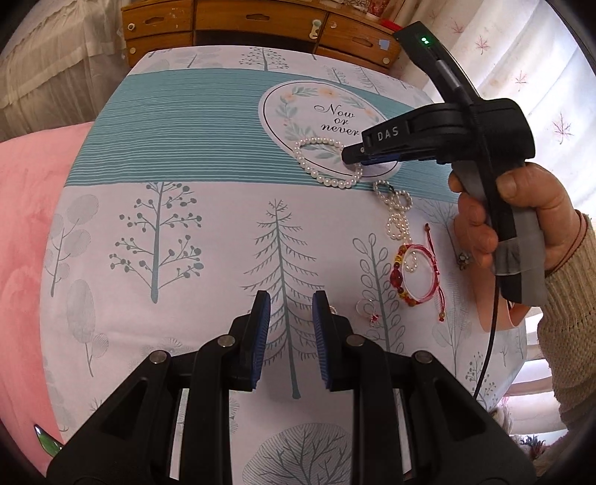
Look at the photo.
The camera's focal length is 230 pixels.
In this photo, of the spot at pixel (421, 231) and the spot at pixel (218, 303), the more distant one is the spot at pixel (421, 231).
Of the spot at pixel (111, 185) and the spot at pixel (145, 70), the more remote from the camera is the spot at pixel (145, 70).
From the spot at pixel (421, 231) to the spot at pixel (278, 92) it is 0.26 m.
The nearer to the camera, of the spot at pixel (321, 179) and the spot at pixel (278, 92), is the spot at pixel (321, 179).
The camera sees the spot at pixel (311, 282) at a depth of 0.18 m.
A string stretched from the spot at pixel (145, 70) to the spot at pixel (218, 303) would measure 0.39 m.
